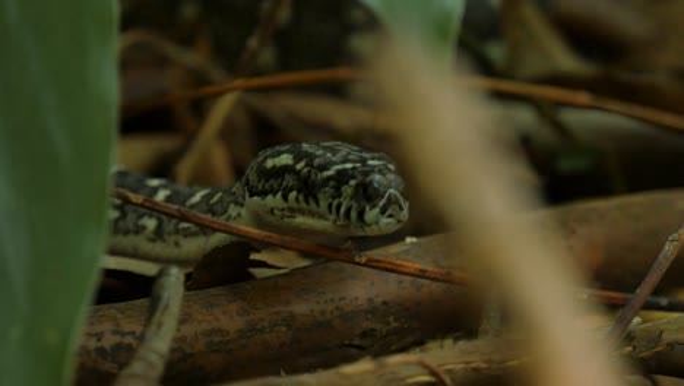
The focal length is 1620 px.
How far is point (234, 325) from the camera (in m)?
0.544
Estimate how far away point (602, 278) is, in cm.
65.1
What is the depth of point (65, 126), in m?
0.436
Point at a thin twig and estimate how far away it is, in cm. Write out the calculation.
Position in the image: (250, 85)
Edges: (124, 106), (352, 70)
Span in pixels = √((352 − 124)² + (106 − 70)²) = 231 px
Physical span ≈ 10.0 cm
Depth = focal length × physical span ÷ span in pixels = 1620 × 10.0 ÷ 231 = 70.1 cm
